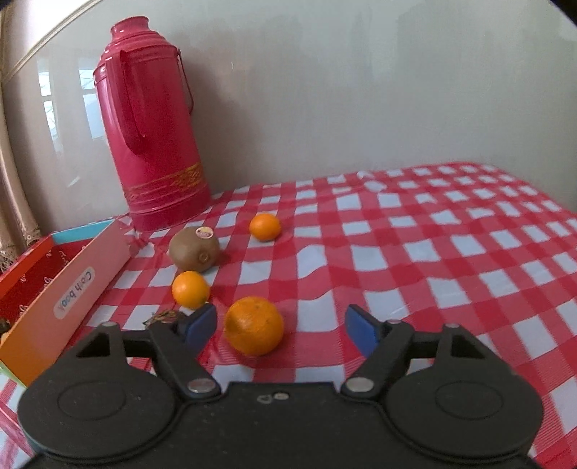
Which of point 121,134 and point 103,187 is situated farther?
point 103,187

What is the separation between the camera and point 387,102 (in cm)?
43.2

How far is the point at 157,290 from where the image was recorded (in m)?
0.26

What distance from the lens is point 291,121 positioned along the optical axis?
0.47 m

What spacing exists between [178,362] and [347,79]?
1.674 ft

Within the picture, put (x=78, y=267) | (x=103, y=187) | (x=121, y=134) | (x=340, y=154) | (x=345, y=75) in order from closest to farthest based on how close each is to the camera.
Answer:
(x=78, y=267) → (x=121, y=134) → (x=345, y=75) → (x=340, y=154) → (x=103, y=187)

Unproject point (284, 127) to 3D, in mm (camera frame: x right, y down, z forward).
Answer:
(6, -221, 472)

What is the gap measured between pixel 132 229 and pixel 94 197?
10.62 inches

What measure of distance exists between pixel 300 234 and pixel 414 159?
34.0 centimetres

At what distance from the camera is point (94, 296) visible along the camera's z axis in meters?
0.26

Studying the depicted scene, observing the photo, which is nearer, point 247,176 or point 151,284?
point 151,284

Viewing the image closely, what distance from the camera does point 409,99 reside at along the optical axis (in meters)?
0.42

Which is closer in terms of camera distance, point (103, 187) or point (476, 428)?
point (476, 428)

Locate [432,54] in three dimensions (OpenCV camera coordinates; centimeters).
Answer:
(29.7, -37.6, 36.7)

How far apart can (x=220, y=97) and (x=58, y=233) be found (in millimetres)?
381

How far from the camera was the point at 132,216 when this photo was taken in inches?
16.18

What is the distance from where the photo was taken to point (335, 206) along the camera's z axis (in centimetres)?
35.4

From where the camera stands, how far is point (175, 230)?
394 millimetres

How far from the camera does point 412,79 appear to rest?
0.40m

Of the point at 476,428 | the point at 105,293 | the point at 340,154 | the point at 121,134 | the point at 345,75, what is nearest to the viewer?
the point at 476,428

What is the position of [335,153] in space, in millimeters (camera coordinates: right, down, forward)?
(104, -176, 489)

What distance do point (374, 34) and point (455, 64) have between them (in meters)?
0.18

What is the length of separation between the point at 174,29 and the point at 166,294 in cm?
50.0
